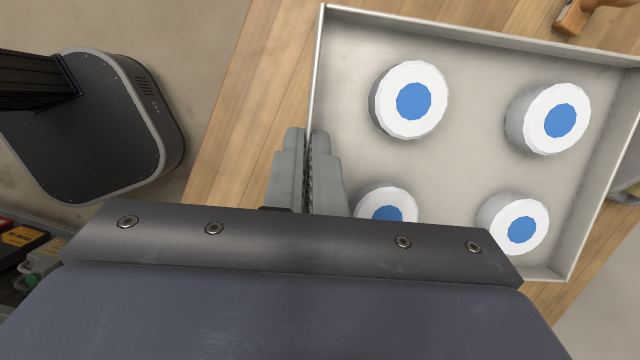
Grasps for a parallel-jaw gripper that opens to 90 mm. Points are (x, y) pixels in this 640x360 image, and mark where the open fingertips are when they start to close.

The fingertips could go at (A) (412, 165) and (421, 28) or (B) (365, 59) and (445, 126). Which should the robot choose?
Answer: B

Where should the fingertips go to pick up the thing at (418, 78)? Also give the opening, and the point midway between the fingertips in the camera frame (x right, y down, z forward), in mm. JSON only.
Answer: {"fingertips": [[391, 149], [421, 49]], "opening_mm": 58, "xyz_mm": [50, -46, 159]}

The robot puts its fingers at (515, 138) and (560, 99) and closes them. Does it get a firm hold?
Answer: No

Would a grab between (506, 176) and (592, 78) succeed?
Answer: Yes

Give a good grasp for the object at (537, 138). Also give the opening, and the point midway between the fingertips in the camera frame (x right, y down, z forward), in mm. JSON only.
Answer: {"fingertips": [[495, 152], [581, 83]], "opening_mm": 64, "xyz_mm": [137, -38, 170]}

